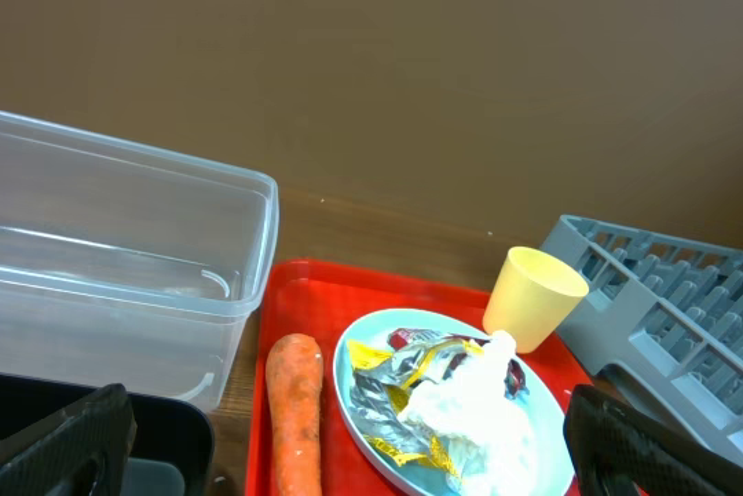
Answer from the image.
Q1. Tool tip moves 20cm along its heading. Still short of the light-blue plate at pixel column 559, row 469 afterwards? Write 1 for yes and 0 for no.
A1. 0

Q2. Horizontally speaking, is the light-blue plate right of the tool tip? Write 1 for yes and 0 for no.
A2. 1

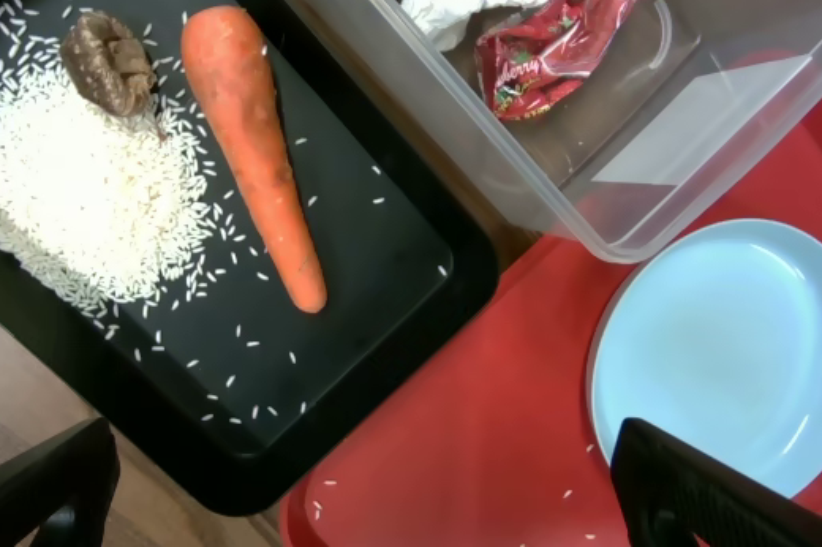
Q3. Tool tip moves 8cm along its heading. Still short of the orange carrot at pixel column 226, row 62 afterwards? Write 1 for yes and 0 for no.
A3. 1

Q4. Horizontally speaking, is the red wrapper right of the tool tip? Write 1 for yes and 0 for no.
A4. 1

